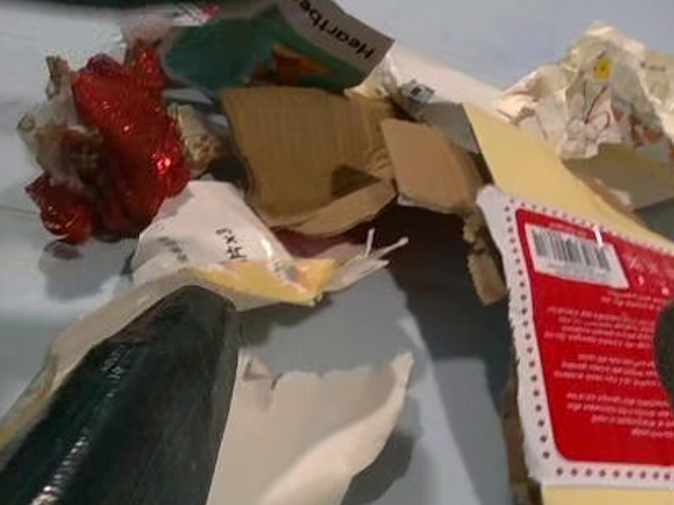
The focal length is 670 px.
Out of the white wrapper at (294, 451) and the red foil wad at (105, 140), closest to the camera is the white wrapper.
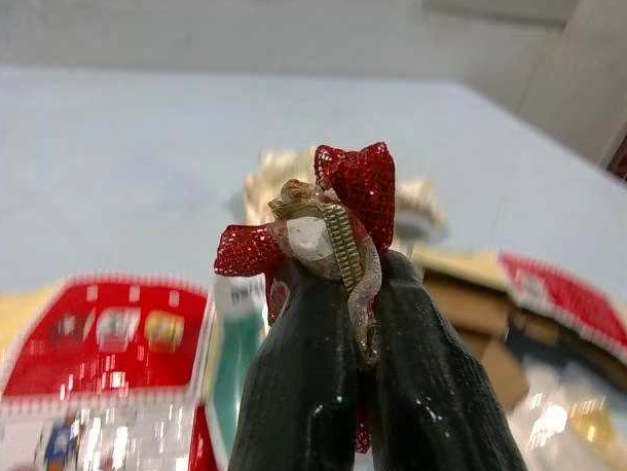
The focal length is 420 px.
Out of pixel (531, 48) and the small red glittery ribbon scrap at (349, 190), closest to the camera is the small red glittery ribbon scrap at (349, 190).
